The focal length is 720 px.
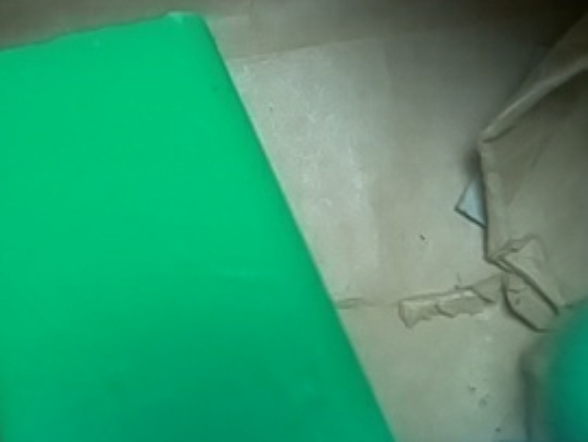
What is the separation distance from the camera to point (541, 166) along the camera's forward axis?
19.1cm

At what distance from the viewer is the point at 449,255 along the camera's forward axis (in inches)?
7.32

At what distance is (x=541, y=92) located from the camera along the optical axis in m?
0.176

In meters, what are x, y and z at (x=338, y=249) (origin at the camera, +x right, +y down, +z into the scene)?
(0.011, 0.007, 0.183)

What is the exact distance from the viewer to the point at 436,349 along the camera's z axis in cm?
18.1

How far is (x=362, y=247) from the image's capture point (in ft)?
0.603

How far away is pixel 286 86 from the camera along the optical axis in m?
0.187

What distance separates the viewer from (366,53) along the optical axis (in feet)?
0.625

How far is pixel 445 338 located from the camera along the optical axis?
182 millimetres

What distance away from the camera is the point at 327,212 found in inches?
7.25

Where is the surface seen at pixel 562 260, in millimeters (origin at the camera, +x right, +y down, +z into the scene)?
(68, 10, 187)
